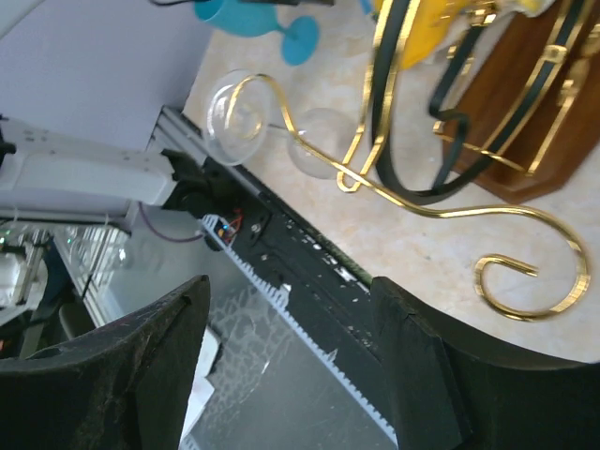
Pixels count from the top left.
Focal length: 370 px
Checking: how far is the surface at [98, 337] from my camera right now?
8.4cm.
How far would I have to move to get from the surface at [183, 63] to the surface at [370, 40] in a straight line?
44.9cm.
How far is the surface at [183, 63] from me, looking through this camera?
76.8cm.
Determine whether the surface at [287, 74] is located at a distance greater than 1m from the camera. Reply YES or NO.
NO.
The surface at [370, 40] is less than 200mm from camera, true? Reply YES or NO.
NO.
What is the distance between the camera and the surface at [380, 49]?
18.3cm.
